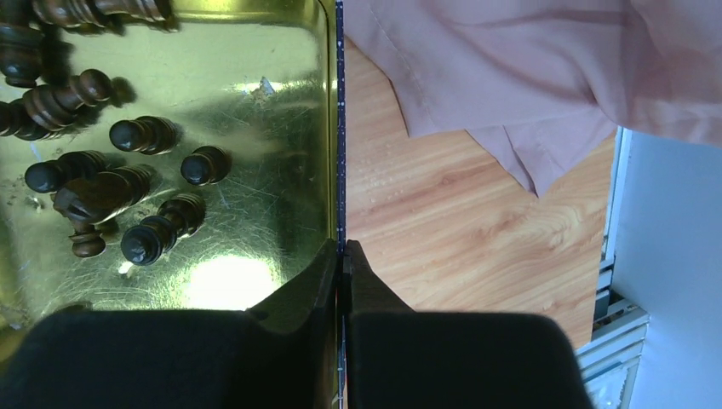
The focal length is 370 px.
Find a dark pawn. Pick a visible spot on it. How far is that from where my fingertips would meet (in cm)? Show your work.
Where the fingertips would meet: pixel (343, 250), depth ≈ 14.9 cm
Dark pawn: pixel (149, 238), depth ≈ 14.9 cm
Forward = object depth − fingertip depth = 14.9 − 14.9 = 0.0 cm
Right of the fingertips ≈ -7.9 cm
Down from the fingertips ≈ -0.5 cm
Distance = √(forward² + right² + down²) = √(0.0² + (-7.9)² + (-0.5)²) = 7.9 cm
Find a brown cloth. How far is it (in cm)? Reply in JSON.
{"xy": [535, 72], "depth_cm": 20.0}
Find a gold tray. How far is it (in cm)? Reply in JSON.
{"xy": [234, 76], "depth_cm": 16.1}
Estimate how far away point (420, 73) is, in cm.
18.4
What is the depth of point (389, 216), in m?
0.24
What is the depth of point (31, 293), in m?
0.17
